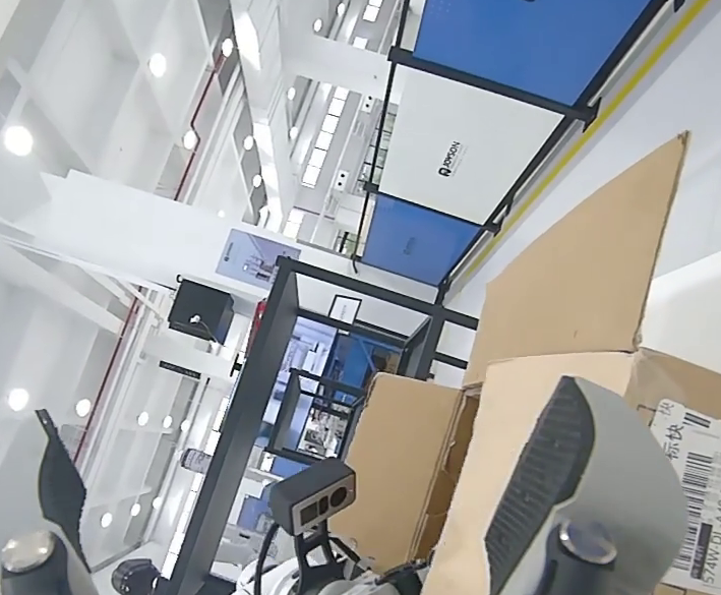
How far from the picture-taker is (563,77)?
285.8 centimetres

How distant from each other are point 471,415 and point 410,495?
0.113 m

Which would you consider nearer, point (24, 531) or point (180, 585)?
point (24, 531)

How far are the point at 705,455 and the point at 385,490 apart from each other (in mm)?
378

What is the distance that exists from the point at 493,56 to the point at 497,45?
76 millimetres

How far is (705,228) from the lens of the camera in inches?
60.08

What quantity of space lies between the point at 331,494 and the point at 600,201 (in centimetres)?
28.0

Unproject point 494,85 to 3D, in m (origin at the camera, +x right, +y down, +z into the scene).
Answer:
(0.752, -1.172, 2.984)

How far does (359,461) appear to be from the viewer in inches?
22.64

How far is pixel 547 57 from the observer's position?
276.6cm

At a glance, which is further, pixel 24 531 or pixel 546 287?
pixel 546 287

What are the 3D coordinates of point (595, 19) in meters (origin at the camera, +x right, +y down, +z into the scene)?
(1.099, -1.290, 2.494)

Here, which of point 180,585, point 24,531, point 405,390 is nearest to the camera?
point 24,531

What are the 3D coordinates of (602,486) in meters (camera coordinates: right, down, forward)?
(0.038, 0.030, 0.076)

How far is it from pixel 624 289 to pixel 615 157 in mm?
2439

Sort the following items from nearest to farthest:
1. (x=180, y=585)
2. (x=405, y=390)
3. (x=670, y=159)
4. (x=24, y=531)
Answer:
(x=24, y=531), (x=670, y=159), (x=405, y=390), (x=180, y=585)

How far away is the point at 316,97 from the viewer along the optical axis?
6255mm

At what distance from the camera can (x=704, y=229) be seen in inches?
60.05

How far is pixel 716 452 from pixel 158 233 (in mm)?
3965

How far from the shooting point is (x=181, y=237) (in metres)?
3.746

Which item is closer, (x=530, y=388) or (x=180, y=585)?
(x=530, y=388)

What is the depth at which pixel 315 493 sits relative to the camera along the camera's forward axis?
363mm

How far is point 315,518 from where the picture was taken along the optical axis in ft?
1.194
